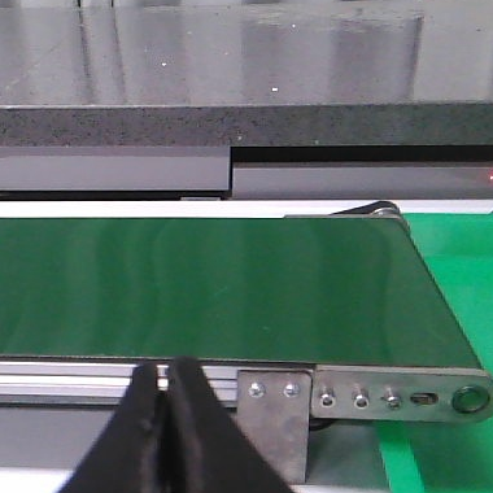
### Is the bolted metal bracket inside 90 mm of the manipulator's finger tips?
Nope.

